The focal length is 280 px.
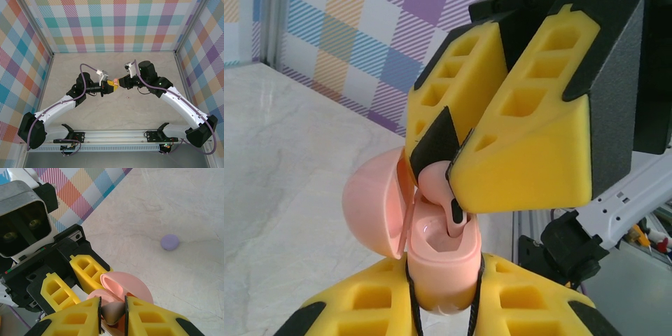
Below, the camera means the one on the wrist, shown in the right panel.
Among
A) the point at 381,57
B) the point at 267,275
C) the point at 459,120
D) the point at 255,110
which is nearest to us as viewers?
the point at 459,120

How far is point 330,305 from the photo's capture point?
0.205 ft

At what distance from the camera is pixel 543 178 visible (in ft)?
0.235

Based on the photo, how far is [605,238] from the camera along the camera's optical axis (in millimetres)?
369

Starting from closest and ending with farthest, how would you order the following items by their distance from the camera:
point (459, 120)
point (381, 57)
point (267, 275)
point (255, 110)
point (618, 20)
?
point (618, 20)
point (459, 120)
point (267, 275)
point (255, 110)
point (381, 57)

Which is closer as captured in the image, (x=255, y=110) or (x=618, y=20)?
(x=618, y=20)

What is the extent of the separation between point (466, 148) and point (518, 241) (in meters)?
0.525

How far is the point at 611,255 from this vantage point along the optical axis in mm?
661

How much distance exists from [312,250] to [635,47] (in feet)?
1.288

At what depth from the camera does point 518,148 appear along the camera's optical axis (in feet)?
0.218

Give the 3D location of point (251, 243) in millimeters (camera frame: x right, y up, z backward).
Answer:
(-237, -92, -335)

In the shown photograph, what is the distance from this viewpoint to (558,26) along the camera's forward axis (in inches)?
3.12

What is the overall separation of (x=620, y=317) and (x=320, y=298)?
618 millimetres

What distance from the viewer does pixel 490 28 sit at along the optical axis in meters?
0.101

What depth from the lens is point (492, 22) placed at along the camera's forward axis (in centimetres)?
10.3

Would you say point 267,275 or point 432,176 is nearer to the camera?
point 432,176

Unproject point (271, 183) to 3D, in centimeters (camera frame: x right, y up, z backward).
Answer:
(-26.2, -2.2, -41.3)

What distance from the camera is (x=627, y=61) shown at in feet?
0.227

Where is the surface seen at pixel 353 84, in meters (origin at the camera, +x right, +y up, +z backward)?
(-0.240, 0.225, -0.728)

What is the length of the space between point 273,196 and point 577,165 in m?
0.436

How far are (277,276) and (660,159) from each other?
1.645 ft

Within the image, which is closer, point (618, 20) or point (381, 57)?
point (618, 20)

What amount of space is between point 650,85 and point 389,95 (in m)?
0.678
